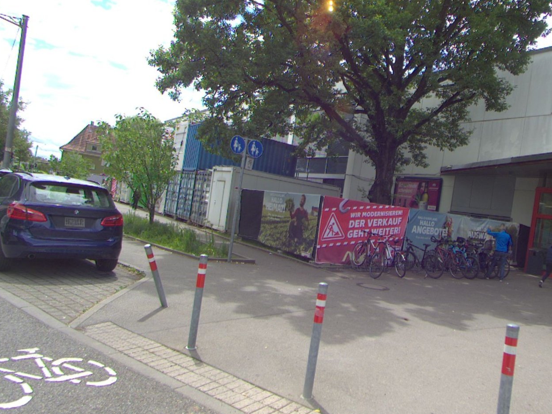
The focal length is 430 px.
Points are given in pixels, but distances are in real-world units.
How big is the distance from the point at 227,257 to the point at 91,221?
13.5ft

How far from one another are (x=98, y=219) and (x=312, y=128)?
65.0 feet

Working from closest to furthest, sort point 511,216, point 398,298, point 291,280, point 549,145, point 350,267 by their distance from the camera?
point 398,298 → point 291,280 → point 350,267 → point 549,145 → point 511,216

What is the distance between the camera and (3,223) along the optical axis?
6.96 meters

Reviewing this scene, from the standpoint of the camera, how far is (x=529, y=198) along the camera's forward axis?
64.1 feet

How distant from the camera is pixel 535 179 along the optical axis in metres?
19.4

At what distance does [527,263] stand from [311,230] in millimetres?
10716

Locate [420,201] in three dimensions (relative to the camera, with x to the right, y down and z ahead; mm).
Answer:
(8757, -322, 25528)

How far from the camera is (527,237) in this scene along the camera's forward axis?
18126 mm

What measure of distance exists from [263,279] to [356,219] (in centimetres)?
524

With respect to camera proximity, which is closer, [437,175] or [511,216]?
[511,216]

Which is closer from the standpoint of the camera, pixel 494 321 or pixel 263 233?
pixel 494 321

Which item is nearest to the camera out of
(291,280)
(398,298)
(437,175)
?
(398,298)

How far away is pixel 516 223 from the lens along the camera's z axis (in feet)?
56.9

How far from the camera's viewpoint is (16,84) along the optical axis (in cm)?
2304

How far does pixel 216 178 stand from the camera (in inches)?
840

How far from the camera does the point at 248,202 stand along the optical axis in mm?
16859

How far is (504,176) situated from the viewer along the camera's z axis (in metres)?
20.8

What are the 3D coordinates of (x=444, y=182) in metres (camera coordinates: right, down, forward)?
(9.74, -1.35, 24.13)

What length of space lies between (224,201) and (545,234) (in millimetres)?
14916

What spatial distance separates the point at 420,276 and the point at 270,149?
1470 centimetres

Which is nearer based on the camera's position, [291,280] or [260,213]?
[291,280]

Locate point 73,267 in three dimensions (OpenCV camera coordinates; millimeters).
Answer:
(-3621, 1070, 8435)
